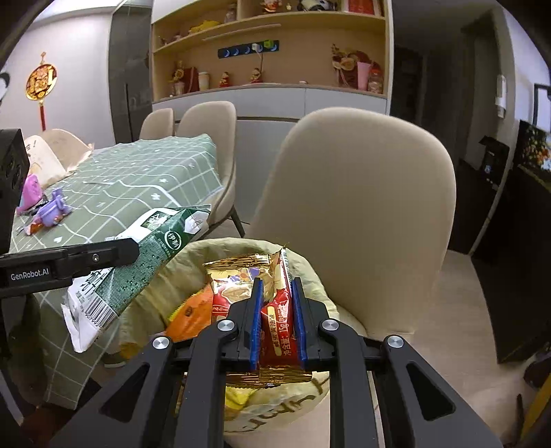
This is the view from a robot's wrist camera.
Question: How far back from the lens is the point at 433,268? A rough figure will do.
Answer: 30 cm

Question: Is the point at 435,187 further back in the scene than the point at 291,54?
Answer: No

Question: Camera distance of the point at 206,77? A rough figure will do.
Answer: 126 cm

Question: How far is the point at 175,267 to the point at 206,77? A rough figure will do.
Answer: 164 cm

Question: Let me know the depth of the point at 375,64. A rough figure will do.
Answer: 85 cm

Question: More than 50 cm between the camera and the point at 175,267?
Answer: No

